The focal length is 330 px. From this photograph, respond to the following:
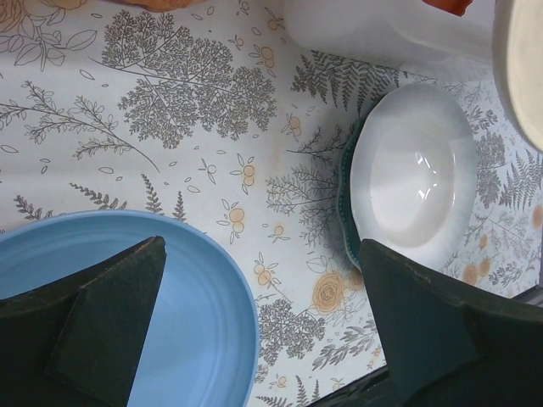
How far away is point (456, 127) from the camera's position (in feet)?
1.081

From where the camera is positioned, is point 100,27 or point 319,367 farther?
point 319,367

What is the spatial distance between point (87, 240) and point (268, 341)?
0.584 ft

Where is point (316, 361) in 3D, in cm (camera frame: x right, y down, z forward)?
(5.0, 15.1, 32.3)

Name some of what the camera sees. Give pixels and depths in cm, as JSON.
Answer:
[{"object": "white plate", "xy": [416, 178], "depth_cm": 34.7}, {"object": "light blue plate", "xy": [170, 322], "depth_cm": 21.6}]

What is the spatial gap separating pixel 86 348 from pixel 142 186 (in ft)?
0.506

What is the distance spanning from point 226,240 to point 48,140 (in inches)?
5.33

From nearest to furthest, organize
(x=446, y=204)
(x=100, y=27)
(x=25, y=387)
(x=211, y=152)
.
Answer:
(x=25, y=387)
(x=100, y=27)
(x=211, y=152)
(x=446, y=204)

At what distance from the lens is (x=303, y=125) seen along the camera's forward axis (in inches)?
11.44

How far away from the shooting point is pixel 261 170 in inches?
10.74

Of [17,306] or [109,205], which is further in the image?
[109,205]

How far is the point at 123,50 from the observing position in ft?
0.698

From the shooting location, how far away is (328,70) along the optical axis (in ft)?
0.983

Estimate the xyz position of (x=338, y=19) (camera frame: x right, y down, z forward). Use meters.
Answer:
(0.048, -0.123, 0.215)

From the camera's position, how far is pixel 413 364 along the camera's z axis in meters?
0.097

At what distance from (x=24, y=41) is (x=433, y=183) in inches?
14.35

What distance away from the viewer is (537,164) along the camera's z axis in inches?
21.18

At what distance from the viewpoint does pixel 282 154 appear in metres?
0.282
